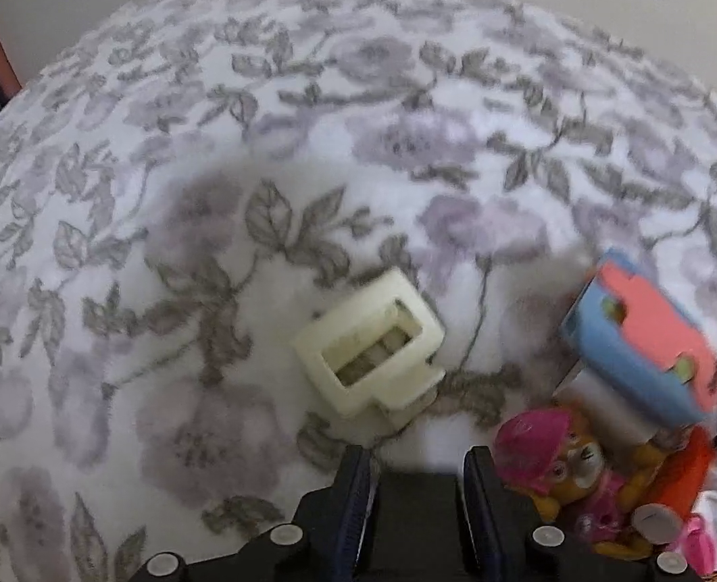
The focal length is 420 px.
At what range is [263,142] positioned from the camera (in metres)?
0.241

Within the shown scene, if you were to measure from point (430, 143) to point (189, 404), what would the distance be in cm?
18.9

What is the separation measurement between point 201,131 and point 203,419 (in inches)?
7.62

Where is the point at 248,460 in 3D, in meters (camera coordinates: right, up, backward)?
(-0.047, -0.068, -0.158)

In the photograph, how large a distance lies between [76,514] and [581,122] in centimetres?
37.8

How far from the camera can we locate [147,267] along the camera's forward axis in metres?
0.207

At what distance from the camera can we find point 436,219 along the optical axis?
0.678ft

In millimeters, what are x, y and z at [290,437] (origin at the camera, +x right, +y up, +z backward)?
(-29, -59, -161)

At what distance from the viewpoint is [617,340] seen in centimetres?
12.4

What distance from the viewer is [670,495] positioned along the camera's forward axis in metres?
0.100

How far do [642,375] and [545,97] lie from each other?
0.219 m

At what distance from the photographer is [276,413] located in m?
0.167

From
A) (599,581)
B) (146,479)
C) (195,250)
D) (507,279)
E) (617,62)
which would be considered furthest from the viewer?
(617,62)

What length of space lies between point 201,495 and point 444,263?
152mm

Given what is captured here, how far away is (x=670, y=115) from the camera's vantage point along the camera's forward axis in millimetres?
251

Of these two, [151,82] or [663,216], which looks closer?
[663,216]

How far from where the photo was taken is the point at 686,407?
0.111 m

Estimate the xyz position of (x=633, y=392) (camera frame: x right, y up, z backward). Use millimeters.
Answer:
(98, -34, -122)

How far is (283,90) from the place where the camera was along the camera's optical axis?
27.2 cm

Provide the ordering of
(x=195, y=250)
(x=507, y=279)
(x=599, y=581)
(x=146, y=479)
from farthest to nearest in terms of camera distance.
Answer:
(x=195, y=250)
(x=507, y=279)
(x=146, y=479)
(x=599, y=581)

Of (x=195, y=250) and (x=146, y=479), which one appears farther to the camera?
(x=195, y=250)

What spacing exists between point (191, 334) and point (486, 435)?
0.141m

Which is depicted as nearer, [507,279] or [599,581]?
[599,581]
